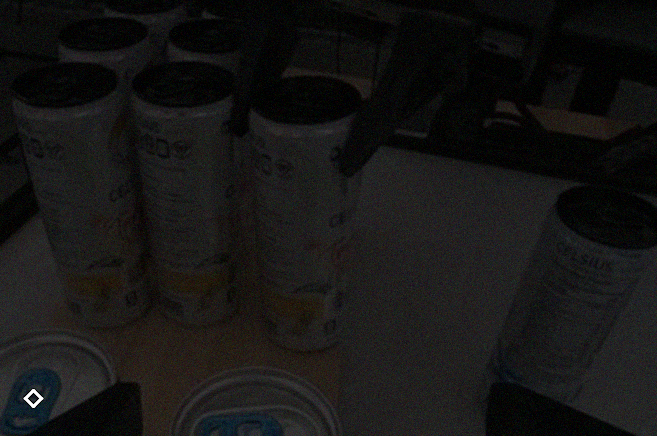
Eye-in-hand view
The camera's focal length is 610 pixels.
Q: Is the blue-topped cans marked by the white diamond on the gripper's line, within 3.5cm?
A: No.
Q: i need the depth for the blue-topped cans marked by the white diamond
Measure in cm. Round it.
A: 19
